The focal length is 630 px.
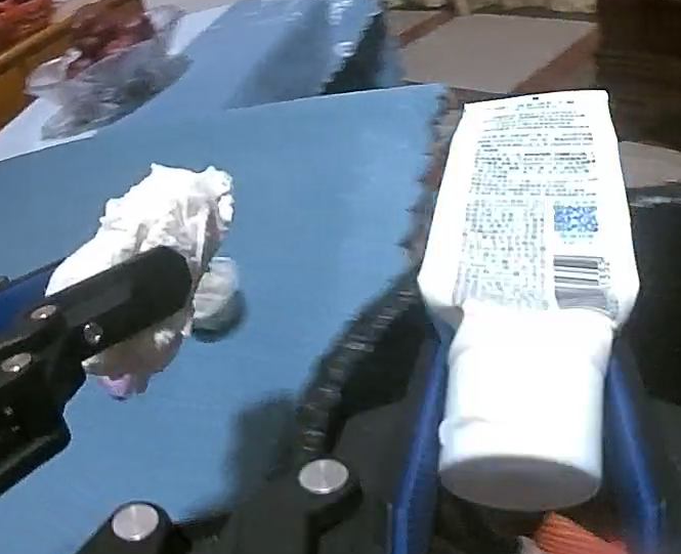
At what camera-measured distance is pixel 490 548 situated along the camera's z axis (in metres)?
0.369

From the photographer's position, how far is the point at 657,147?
3.982 ft

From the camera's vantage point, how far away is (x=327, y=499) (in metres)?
0.082

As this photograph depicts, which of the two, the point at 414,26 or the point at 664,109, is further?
the point at 414,26

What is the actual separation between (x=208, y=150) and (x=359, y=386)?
1.248 feet

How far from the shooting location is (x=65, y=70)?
2.774 feet

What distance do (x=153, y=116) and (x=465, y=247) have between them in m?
0.728

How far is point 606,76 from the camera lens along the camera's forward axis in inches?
47.71

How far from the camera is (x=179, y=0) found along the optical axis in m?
2.044

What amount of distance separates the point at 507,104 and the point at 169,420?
27.2 cm

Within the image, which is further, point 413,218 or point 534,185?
point 413,218

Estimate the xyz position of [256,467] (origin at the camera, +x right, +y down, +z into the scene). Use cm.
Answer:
(-4.7, 9.6, 31.0)

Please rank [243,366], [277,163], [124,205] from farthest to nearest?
[277,163] > [243,366] > [124,205]

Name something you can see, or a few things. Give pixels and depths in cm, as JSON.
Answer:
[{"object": "white squeeze tube", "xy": [529, 254], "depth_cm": 12.8}]

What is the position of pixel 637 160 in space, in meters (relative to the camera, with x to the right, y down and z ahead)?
(0.621, -0.245, 1.201)

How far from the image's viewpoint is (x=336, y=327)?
0.373 metres

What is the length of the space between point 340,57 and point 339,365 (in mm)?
850

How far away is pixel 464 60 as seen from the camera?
73.96 inches
